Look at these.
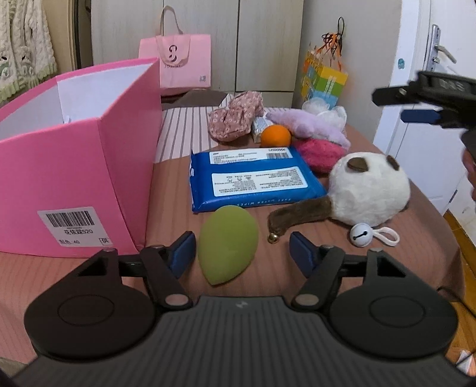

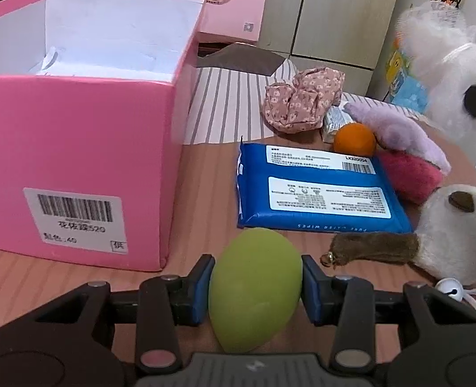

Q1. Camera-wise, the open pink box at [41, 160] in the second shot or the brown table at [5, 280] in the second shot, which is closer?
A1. open pink box

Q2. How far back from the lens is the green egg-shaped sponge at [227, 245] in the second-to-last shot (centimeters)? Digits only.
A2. 13.2

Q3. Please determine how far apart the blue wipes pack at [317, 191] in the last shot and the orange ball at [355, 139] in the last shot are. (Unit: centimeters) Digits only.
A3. 7.4

